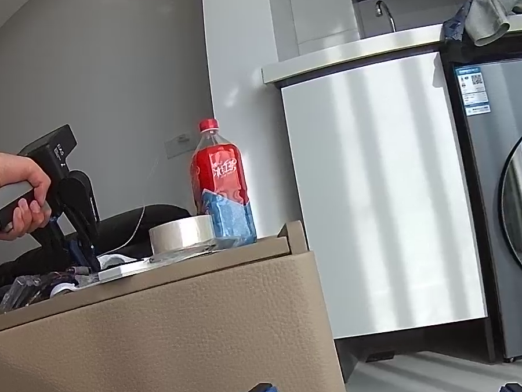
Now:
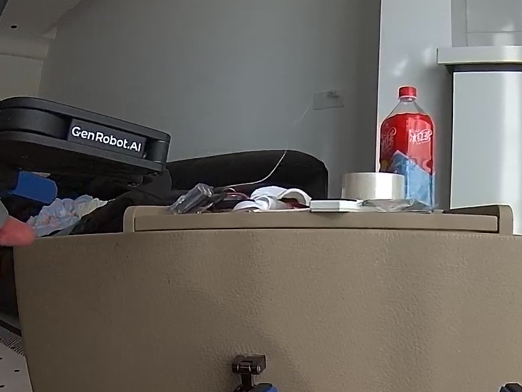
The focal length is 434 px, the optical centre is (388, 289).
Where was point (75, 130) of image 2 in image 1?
out of view
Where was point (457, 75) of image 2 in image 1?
[285, 90]
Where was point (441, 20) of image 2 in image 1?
[265, 38]
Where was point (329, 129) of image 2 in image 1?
[186, 174]
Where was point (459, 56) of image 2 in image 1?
[284, 70]
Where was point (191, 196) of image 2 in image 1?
[15, 290]
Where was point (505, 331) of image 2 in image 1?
[230, 385]
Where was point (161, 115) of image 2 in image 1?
hidden
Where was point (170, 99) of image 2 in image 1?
hidden
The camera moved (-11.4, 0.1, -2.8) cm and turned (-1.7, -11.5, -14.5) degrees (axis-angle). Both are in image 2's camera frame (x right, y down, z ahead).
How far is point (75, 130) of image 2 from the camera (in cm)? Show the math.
In image 1: out of view, so can't triangulate
Depth by eye ≈ 13.0 cm
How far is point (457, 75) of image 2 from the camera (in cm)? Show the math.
In image 1: (285, 90)
Lens distortion: too large to triangulate
Depth by eye ≈ 112.4 cm
